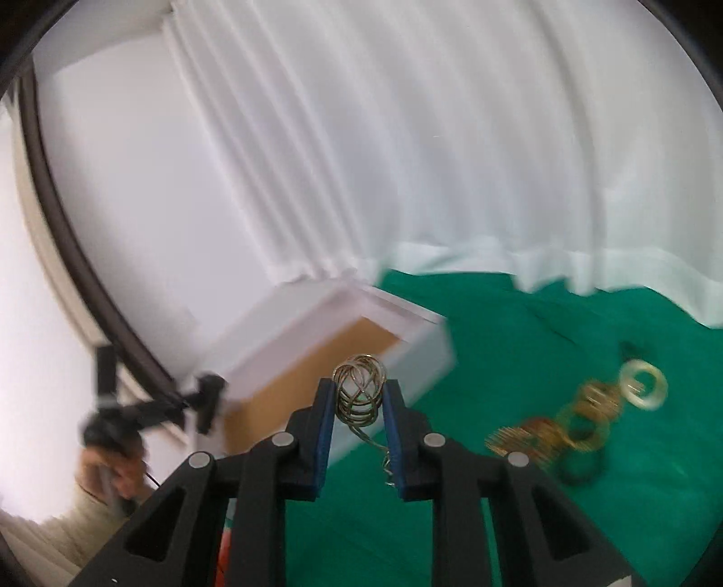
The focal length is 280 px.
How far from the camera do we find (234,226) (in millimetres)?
1065

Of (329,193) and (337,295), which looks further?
(329,193)

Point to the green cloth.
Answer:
(640,496)

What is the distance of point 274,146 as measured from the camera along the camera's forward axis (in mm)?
739

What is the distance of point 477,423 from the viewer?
0.33m

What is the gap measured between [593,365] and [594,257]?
0.673 feet

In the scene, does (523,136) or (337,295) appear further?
(337,295)

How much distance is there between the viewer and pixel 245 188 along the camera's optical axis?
936 millimetres

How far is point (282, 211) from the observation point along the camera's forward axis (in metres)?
0.93

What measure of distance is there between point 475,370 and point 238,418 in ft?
1.60

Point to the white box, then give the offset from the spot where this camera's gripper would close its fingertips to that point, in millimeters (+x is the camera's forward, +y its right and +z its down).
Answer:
(397, 316), offset (365, 69, -26)

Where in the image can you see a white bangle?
[641, 384]

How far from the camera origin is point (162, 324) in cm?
89.2

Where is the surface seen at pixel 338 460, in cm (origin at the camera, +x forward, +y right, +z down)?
(37.3, -2.9, 22.4)

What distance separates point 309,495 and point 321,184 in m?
0.79

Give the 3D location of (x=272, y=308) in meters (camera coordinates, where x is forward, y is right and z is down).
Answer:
(1.012, -0.321, -0.010)

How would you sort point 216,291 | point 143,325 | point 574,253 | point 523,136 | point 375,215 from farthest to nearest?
point 216,291 > point 143,325 > point 375,215 > point 574,253 > point 523,136

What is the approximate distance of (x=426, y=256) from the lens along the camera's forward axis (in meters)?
0.67

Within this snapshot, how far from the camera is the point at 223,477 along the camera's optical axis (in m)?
0.06

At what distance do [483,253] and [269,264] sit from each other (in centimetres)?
88.7
